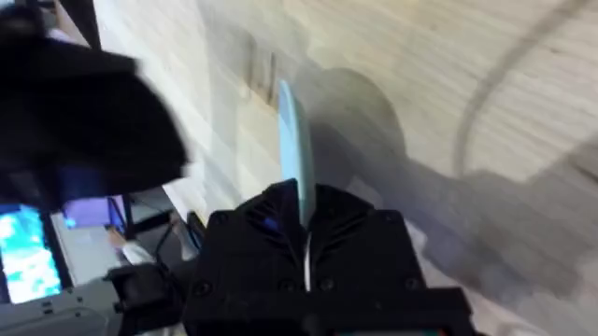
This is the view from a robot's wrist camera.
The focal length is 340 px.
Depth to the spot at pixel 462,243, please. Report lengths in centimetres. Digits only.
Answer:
18.4
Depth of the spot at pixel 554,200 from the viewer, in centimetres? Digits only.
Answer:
14.4
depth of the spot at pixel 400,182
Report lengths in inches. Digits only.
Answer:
8.1
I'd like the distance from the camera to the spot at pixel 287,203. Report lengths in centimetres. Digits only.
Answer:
17.3
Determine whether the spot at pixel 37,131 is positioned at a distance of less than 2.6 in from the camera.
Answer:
Nope
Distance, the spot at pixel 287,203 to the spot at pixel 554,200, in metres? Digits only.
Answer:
0.118
